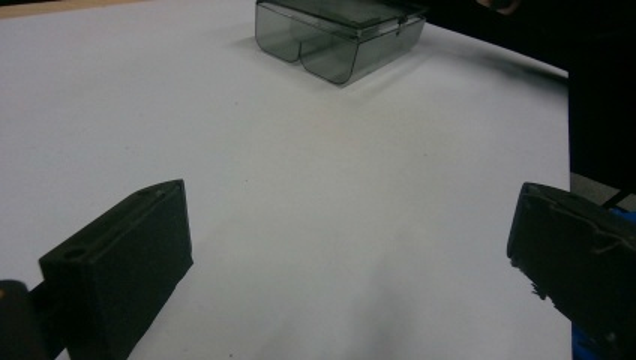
Prompt: Hey, which is nearer the camera, pixel (279, 225) or pixel (135, 267)? Tell me briefly.
Response: pixel (135, 267)

Prompt: Say how far pixel (279, 225) is from pixel (467, 227). Report lengths in m. A rough figure will do. Tell me briefly.
Response: roughly 0.12 metres

Prompt: Looking at this photo, what's the depth of pixel (467, 227) (m)? A rough figure will do. Tell me briefly.
Response: 0.20 metres, roughly.

Prompt: Estimate how far from the lens pixel (66, 273) is. Report lengths in m. A rough figure will do. Answer in a sentence.
Response: It's about 0.05 metres away.

Prompt: From this vantage point, how far off is pixel (407, 47) (m)? A rough figure will do. Tell me briefly.
Response: Around 0.41 metres.

Prompt: What's the distance to pixel (507, 306) from the camera position (m)? A rough figure will do. Tell me briefly.
Response: 0.16 metres.

Prompt: need distance pixel (269, 239) to pixel (66, 273)
Report lengths in m. A rough figure will do. Answer in a sentence.
Response: I get 0.12 metres.

